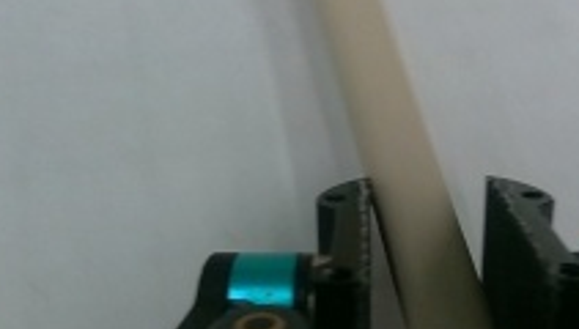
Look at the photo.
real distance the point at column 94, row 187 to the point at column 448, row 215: 7 centimeters
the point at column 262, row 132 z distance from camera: 12 centimeters
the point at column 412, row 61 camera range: 12 centimeters
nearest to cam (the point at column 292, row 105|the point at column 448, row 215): the point at column 448, row 215
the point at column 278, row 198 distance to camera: 11 centimeters
